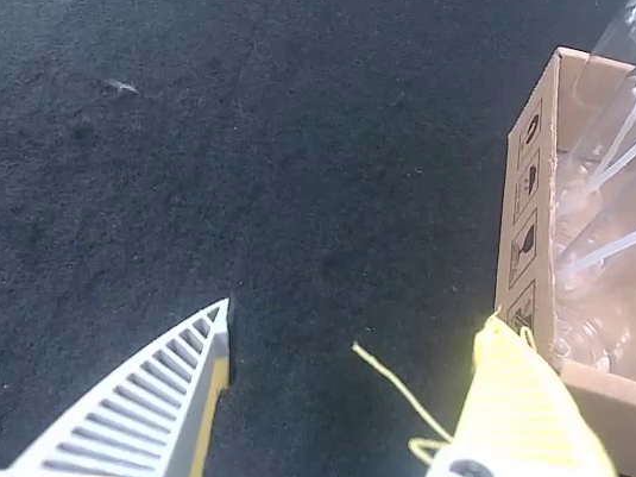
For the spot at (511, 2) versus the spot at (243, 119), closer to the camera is the spot at (243, 119).
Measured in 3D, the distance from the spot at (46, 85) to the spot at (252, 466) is 20 cm.
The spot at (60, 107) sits 25 cm from the camera.
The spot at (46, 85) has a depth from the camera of 26 cm.
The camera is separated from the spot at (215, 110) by 26 cm.
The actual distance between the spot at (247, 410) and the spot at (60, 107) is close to 17 cm.
